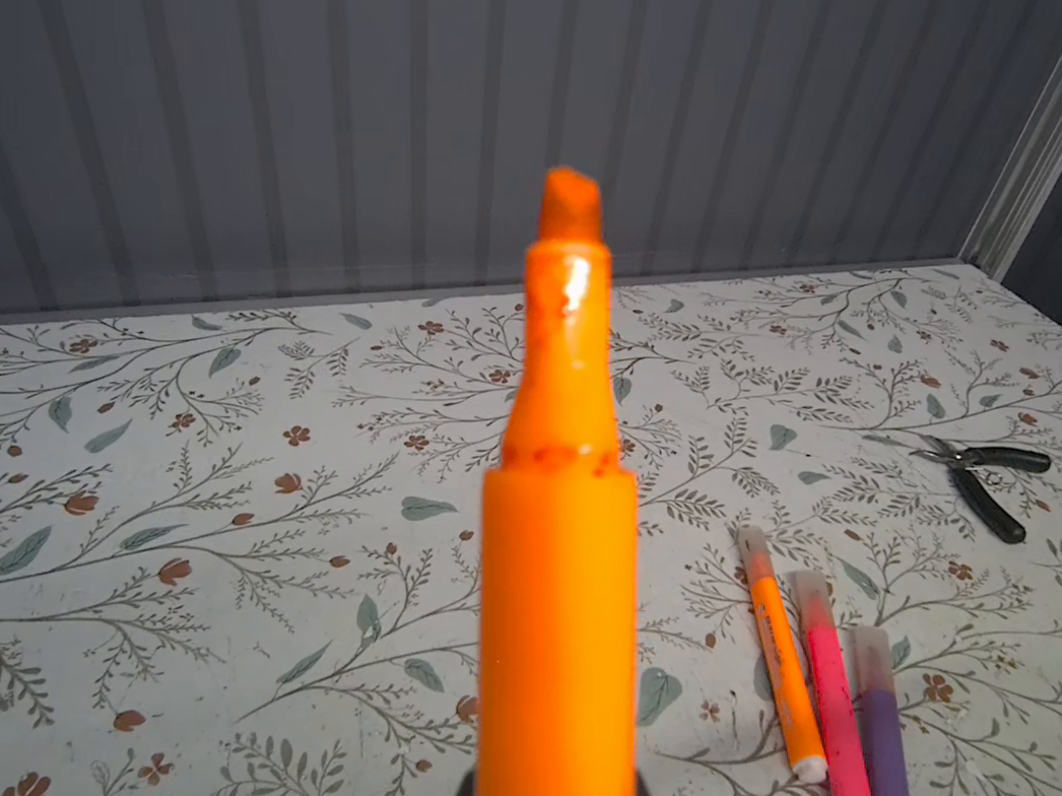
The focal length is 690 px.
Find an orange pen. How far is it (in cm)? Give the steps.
Location: (529, 759)
Endpoints: (483, 595), (635, 598)
Size in the image = √((635 − 483)² + (598 − 595)²) = 152 px
Actual size ≈ 1.3 cm
Distance from the camera = focal length × actual size / size in the image = 690 × 1.3 / 152 = 5.9 cm
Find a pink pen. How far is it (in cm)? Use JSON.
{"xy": [806, 582], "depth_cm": 37.8}
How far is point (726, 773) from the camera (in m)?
0.306
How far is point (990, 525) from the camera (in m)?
0.442
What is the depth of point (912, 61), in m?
0.633
